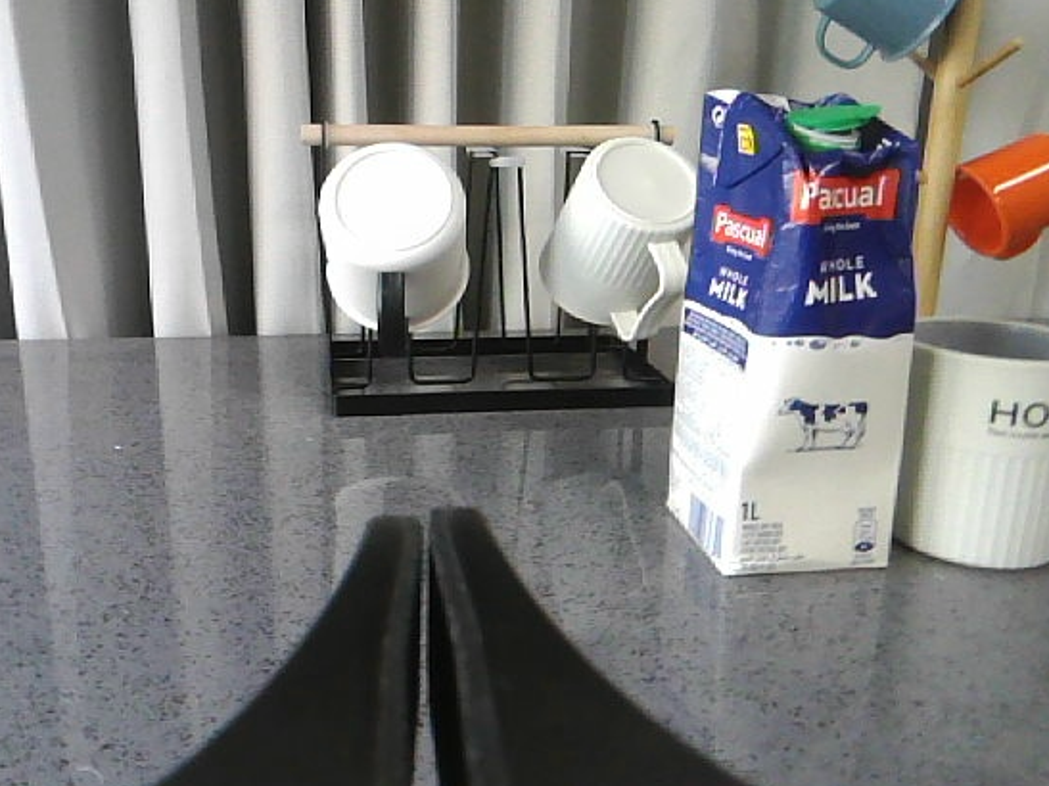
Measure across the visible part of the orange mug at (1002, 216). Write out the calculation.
Physical size ≈ 7.7 cm
Edges: (1002, 148), (1002, 257)
Apparent size = 257 - 148 = 109 px
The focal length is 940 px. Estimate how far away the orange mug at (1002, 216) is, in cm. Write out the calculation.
Depth = focal length * physical size / apparent size = 940 * 7.7 / 109 = 66.4 cm
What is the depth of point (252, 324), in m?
0.789
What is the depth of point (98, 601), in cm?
38.1
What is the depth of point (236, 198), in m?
0.759
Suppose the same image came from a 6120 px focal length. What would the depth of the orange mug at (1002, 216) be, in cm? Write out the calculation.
Depth = focal length * physical size / apparent size = 6120 * 7.7 / 109 = 432.3 cm
